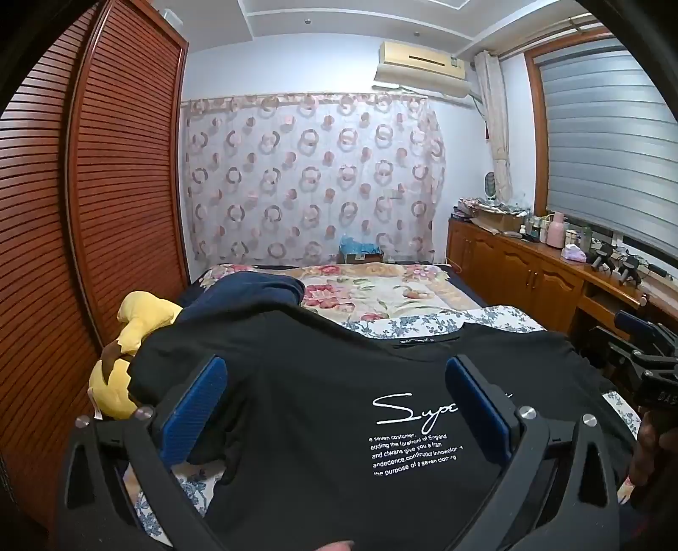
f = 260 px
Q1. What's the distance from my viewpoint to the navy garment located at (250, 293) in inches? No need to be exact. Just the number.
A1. 15

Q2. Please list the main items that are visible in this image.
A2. A bed with floral bedding, a garment with white lettering, a yellow plush toy, louvred doors, curtains, a window blind, wooden cabinets, a wall-mounted air conditioner and gripper jaws are visible.

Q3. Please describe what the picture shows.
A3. The picture shows a bedroom viewed from behind a pair of gripper jaws, with a black garment bearing white lettering spread out in front of a bed with floral bedding.

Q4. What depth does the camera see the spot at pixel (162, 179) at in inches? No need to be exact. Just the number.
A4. 37

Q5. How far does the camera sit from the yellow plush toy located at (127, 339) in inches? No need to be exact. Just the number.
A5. 17

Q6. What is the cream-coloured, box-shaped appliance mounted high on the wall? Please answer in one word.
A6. Conditioner

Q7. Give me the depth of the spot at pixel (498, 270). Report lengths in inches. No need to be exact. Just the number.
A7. 63

